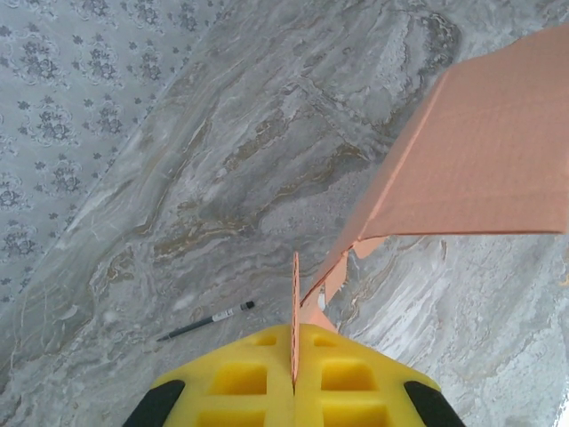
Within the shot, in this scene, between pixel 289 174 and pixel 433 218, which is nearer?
pixel 433 218

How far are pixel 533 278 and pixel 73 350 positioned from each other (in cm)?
56.7

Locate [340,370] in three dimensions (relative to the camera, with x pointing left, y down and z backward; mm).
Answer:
(-10, 32, -71)

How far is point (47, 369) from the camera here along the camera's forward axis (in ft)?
1.527

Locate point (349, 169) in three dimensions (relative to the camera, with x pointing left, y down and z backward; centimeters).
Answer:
(-8.0, -5.8, -45.7)

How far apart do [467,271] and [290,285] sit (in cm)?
19.8

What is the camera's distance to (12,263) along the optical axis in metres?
0.521

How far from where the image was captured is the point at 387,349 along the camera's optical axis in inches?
14.46

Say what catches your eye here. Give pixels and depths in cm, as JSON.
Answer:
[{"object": "broad panel", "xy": [480, 169], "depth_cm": 8.1}, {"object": "black pen", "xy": [206, 321], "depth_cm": 42.5}]

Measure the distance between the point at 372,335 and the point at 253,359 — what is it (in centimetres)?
33.6

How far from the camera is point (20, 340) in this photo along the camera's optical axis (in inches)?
19.44

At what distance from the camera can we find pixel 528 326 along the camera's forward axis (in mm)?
341

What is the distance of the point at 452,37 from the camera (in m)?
0.491

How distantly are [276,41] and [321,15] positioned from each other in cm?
8.6

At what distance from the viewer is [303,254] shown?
43.1 cm

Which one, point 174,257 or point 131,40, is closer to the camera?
point 174,257

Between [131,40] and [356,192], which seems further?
[131,40]

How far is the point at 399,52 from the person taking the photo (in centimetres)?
50.6
